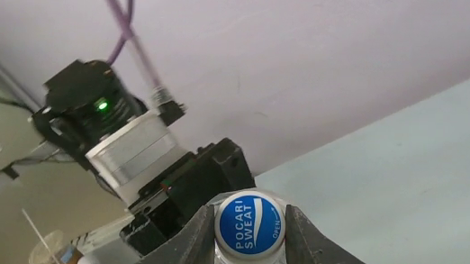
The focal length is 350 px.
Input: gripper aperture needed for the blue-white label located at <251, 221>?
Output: approx. 2.4 centimeters
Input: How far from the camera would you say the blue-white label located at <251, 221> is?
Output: approx. 13.8 centimeters
